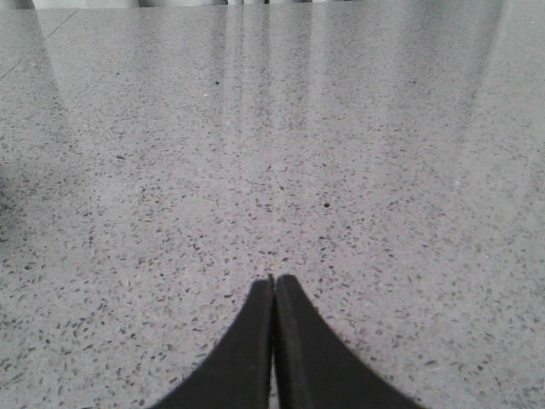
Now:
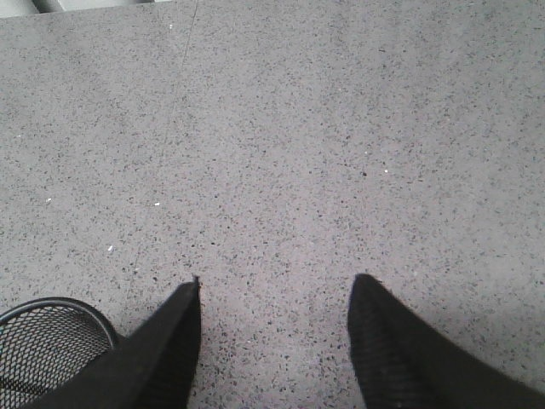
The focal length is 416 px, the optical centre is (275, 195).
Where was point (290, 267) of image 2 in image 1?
[126, 134]
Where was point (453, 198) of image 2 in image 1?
[299, 91]
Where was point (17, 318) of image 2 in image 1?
out of view
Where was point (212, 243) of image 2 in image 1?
[38, 124]
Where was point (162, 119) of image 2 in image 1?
[13, 59]
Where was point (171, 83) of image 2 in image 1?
[33, 42]
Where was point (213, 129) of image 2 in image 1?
[67, 63]
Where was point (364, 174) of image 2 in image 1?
[218, 83]
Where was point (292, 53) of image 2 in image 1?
[162, 28]
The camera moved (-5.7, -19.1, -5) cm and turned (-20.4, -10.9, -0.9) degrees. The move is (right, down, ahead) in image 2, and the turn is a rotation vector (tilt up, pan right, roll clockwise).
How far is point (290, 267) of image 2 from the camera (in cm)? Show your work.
Match in image 1: (126, 134)
Lens distortion: small
Without the rotation = (126, 134) rotated by (20.4, 10.9, 0.9) degrees = (201, -28)
Shift in y = -28 - 267 = -295 px
Pixels from centre = -28 - 195 = -223 px
Depth = (focal length · move down - pixels from centre · move ahead) / shift = (416 · (-19.1) - (-223) · (-5)) / (-295) = (-7945.6 - 1115) / (-295) = -9060.6 / (-295) = 30.7 cm
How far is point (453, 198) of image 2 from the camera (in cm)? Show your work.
Match in image 1: (299, 91)
Lens distortion: small
Without the rotation = (299, 91) rotated by (20.4, 10.9, 0.9) degrees = (396, -97)
Shift in y = -97 - 198 = -295 px
Pixels from centre = -97 - 195 = -292 px
Depth = (focal length · move down - pixels from centre · move ahead) / shift = (416 · (-19.1) - (-292) · (-5)) / (-295) = (-7945.6 - 1460) / (-295) = -9405.6 / (-295) = 31.9 cm
